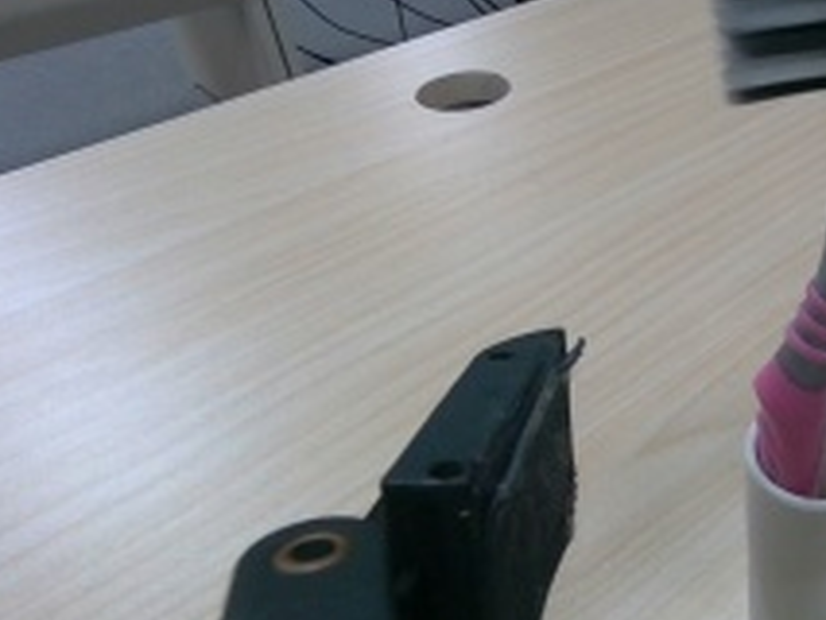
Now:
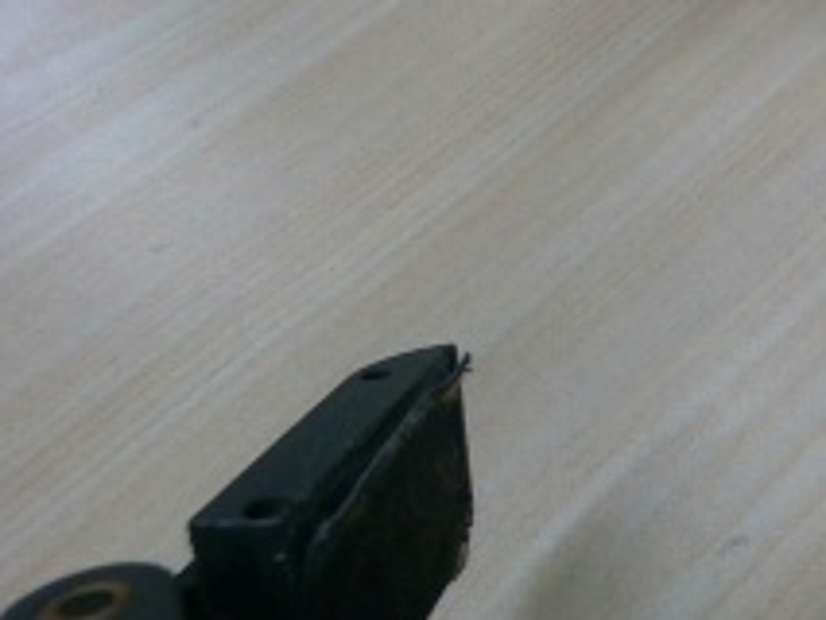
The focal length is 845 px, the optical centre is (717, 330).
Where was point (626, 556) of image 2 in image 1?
out of view
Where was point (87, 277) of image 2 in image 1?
out of view
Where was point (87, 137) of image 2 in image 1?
out of view
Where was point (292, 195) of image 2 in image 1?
out of view
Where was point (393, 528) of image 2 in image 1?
on the gripper
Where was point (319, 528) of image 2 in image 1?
on the gripper
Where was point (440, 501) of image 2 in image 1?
on the gripper
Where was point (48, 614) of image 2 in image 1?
on the gripper
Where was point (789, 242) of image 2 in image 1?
out of view
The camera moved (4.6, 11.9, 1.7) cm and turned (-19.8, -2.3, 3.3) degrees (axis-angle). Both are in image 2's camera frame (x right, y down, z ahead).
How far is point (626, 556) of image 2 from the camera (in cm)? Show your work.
Match in image 1: out of view, so can't triangulate
Depth ≈ 11.9 cm
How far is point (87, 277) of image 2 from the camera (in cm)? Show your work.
Match in image 1: out of view, so can't triangulate
Depth ≈ 14.9 cm
